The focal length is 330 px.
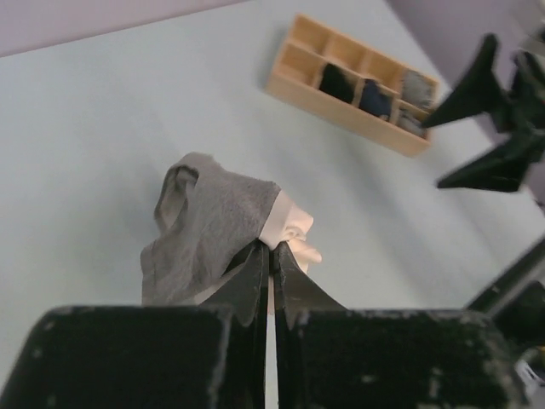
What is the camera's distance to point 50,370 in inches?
1.23

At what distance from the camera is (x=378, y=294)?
1.724ft

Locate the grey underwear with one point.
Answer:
(209, 226)

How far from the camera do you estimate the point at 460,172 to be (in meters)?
0.36

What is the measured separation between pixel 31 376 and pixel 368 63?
70.6cm

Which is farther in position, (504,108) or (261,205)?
(504,108)

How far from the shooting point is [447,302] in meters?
0.55

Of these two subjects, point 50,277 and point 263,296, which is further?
point 50,277

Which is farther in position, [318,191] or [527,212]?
[527,212]

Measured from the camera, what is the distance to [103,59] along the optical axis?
53.8cm

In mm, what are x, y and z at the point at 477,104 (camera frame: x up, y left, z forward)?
(116, -244, 390)

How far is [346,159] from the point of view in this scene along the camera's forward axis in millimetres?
594

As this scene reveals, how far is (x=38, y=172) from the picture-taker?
456mm

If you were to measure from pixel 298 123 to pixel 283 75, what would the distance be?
0.08 metres

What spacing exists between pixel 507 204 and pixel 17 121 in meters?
0.86

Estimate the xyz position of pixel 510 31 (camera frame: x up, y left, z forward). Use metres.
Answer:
(0.335, -0.471, 0.649)

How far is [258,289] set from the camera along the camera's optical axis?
9.0 centimetres

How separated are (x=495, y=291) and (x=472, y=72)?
1.318ft
